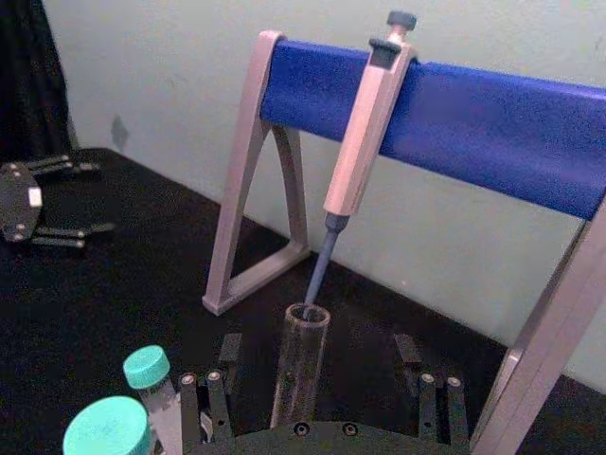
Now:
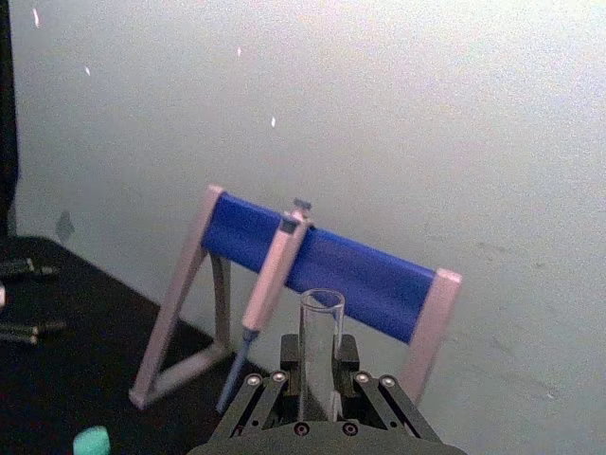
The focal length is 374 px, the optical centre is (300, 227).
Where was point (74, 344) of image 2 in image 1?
[141, 250]
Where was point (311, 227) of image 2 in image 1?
[414, 59]
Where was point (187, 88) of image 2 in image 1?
out of view
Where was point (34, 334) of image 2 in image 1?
[79, 237]
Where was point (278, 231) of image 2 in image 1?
[368, 67]
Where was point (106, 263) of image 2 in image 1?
[166, 166]
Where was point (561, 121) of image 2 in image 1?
out of view
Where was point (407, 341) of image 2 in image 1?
[586, 214]
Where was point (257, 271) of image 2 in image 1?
[338, 137]
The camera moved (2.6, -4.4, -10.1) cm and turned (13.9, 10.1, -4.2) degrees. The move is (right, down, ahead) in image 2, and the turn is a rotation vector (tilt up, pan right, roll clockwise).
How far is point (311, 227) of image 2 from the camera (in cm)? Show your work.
Same point in image 1: (414, 59)
Lens distortion: small
Corrected for the turn = (414, 59) rotated by (-13.9, -10.1, 4.2) degrees = (347, 169)
Shift in y = 169 - 227 = -58 px
Pixels from centre = 169 - 227 = -58 px
Depth = (focal length × move down - pixels from centre × move ahead) / shift = (374 × (-4.4) - (-58) × (-10.1)) / (-58) = (-1645.6 - 585.8) / (-58) = -2231.4 / (-58) = 38.5 cm
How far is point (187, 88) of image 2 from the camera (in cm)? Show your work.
Same point in image 1: out of view, so can't triangulate
Estimated depth ≈ 58.0 cm
